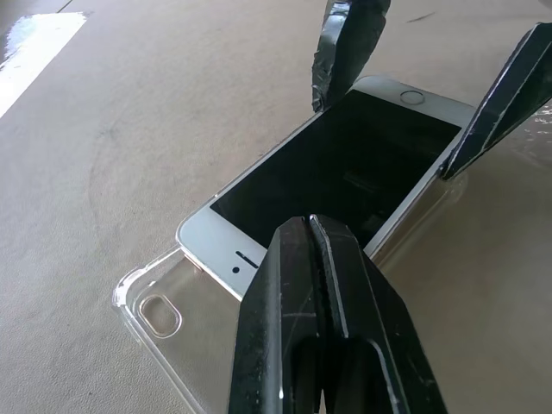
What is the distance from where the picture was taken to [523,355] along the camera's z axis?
95 mm

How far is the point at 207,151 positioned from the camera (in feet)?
0.514

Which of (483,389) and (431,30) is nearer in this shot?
(483,389)

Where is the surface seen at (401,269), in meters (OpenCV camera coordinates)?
(0.042, 0.021, 0.114)

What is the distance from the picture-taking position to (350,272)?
6.5 centimetres

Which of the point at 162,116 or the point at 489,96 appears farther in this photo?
the point at 162,116

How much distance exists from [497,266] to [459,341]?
31 millimetres

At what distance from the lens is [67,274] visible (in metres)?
0.122

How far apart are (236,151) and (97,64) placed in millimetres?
140

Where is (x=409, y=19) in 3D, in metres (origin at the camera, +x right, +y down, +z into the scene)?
(0.083, -0.118, 0.210)

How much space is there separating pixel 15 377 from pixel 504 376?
14.1 cm

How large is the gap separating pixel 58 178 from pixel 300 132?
0.113 metres

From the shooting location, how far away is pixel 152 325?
0.107 m

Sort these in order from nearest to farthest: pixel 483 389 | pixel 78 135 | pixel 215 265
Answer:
pixel 483 389 < pixel 215 265 < pixel 78 135

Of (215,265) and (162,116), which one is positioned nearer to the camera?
(215,265)

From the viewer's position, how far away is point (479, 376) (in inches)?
3.61

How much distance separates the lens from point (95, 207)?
142 mm

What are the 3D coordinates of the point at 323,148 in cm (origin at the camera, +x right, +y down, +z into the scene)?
(2.0, -2.5, 14.2)

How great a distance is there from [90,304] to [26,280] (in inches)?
1.17

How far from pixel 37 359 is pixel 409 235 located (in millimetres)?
130

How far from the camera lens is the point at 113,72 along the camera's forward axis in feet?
0.704

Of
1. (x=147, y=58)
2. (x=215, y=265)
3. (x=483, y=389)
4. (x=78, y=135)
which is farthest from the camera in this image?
(x=147, y=58)

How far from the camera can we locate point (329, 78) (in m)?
0.136
